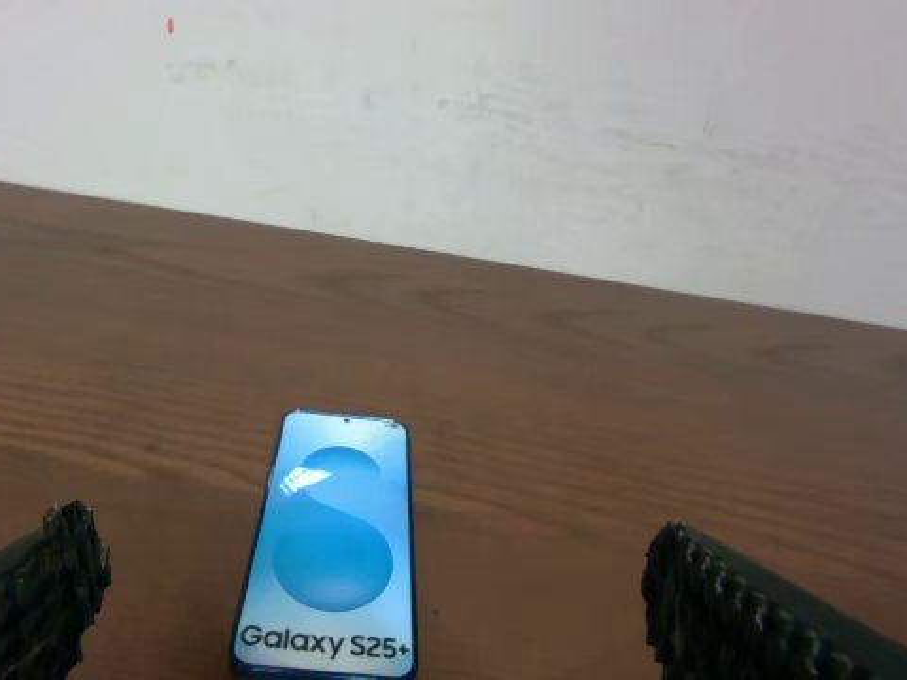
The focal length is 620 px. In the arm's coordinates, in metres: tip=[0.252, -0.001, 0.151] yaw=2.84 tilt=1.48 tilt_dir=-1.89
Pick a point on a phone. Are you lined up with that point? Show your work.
Phone: pixel (325, 614)
Going straight down, the gripper lands: below the image
Error right in the image ≈ 0.005 m
Error up in the image ≈ 0.096 m
Image right, in the arm's axes = (cos(yaw), sin(yaw)) = (cos(2.84), sin(2.84)) = (-0.955, 0.297)
Image up, in the arm's axes = (-sin(yaw), cos(yaw)) = (-0.297, -0.955)
Move = error right * image right + error up * image up = 0.005 * (-0.955, 0.297) + 0.096 * (-0.297, -0.955) = (-0.033, -0.090) m
Target = tip + move = (0.252, -0.001) + (-0.033, -0.090) = (0.219, -0.091) m
Distance to move = sqrt((-0.033)^2 + (-0.090)^2) = 0.096 m
Lined up (within 0.02 m)? 0.096 >= 0.02, so no
